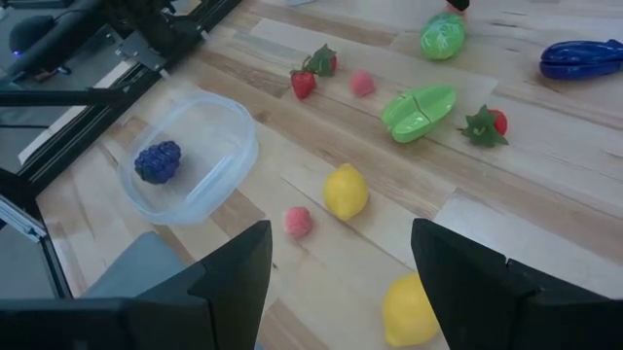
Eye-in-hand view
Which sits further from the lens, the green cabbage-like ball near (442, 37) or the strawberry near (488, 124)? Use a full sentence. Comparing the green cabbage-like ball near (442, 37) and the strawberry near (488, 124), the more distant object is the green cabbage-like ball.
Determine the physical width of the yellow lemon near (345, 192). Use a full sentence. The span of the yellow lemon near (345, 192) from edge to edge is 1.7 inches.
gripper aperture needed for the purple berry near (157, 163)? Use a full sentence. To fit around the purple berry near (157, 163), the fingers should spread 2.3 inches.
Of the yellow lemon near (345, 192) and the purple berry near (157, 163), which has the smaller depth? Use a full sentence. Comparing how far the yellow lemon near (345, 192) and the purple berry near (157, 163) are from the camera, the nearer is the yellow lemon.
